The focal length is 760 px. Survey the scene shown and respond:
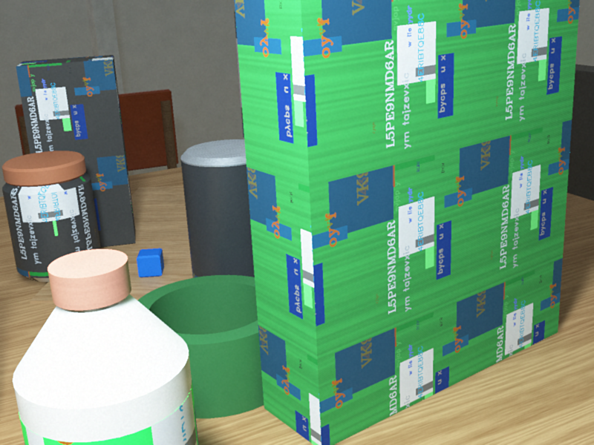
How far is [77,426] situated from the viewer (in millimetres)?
278

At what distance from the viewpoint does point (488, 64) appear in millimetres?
414

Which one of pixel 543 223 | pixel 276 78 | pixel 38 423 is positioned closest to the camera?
pixel 38 423

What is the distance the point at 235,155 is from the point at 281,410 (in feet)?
0.59

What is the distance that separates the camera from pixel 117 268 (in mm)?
288

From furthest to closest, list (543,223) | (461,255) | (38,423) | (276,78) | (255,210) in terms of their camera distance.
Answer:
1. (543,223)
2. (461,255)
3. (255,210)
4. (276,78)
5. (38,423)

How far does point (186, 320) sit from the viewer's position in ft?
1.68

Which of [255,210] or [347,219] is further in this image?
[255,210]

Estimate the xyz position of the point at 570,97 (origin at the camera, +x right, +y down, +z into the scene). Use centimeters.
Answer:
(16.7, -7.6, 46.6)

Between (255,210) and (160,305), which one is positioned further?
(160,305)

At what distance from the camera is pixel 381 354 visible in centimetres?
41.6

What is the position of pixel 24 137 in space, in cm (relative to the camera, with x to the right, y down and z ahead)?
(-72.9, -22.7, 204.1)

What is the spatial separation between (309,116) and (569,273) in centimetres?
35.2

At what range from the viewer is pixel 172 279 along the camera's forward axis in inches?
25.12

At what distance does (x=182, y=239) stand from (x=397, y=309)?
1.168 feet

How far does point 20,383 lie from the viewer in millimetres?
290

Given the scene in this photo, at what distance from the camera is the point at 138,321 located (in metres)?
0.30

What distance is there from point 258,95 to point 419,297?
14.4cm

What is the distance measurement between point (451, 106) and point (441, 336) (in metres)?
0.13

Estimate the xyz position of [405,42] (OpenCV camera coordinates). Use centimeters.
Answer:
(5.3, -8.8, 37.4)

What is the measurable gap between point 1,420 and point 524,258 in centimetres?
33.1

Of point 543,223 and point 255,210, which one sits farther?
point 543,223

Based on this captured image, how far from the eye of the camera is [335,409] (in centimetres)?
40.4
